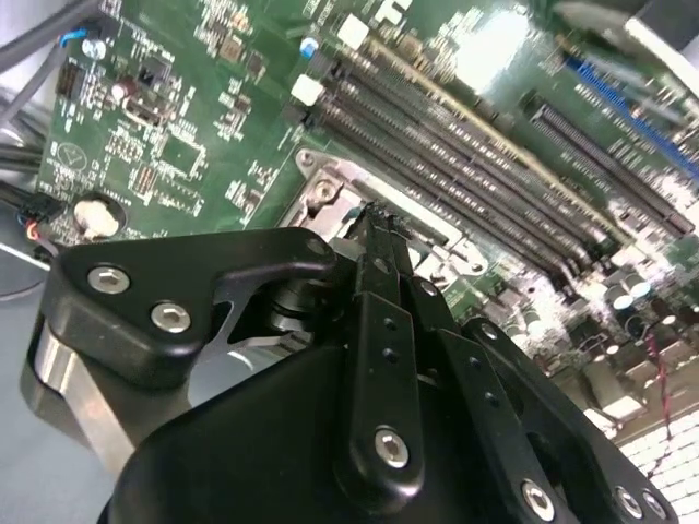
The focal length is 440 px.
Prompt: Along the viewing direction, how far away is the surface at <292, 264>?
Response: Around 10.0 centimetres.

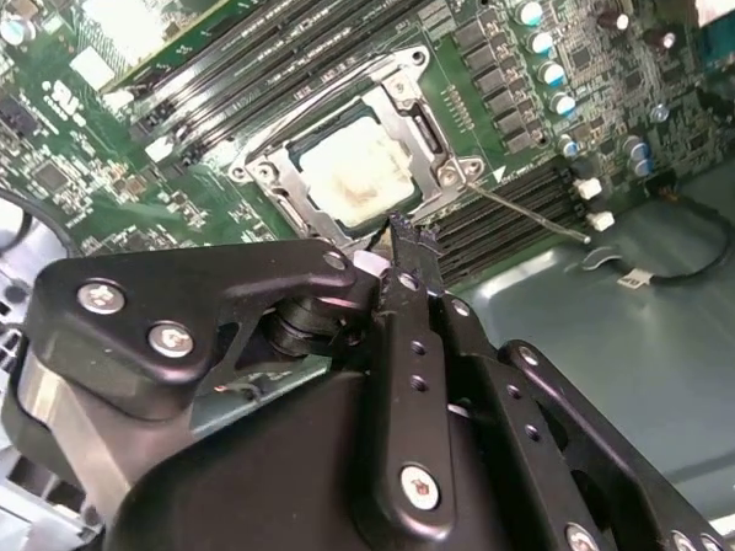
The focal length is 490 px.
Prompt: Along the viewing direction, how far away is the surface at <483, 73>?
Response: Around 20.2 centimetres.

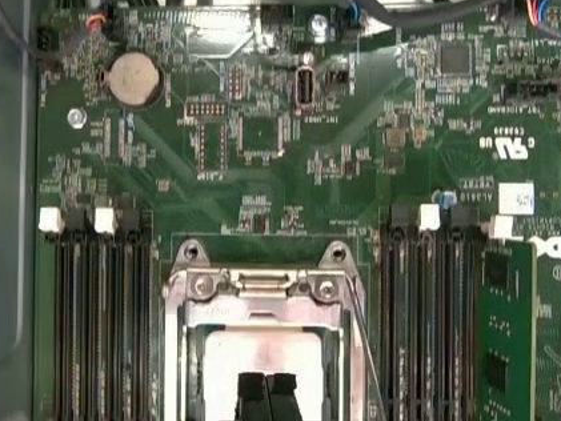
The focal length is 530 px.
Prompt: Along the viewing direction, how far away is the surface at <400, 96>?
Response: Around 20.4 centimetres.

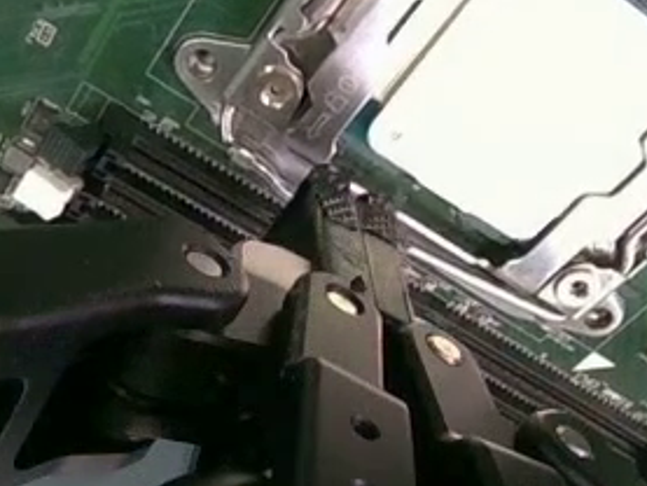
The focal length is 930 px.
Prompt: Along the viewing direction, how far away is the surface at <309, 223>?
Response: Around 14.3 centimetres.

